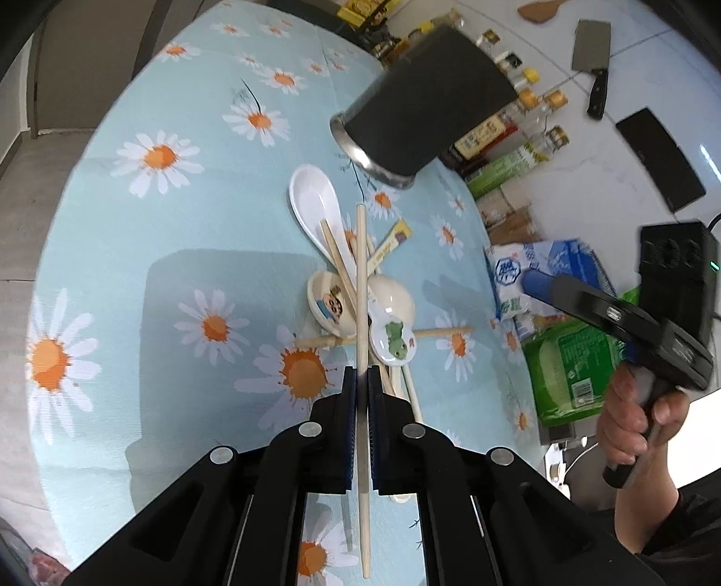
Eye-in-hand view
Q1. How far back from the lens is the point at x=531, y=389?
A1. 32.5cm

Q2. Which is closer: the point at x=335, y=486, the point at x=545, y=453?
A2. the point at x=335, y=486

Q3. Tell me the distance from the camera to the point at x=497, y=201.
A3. 38.1cm

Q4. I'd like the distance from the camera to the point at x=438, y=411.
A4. 19.9cm

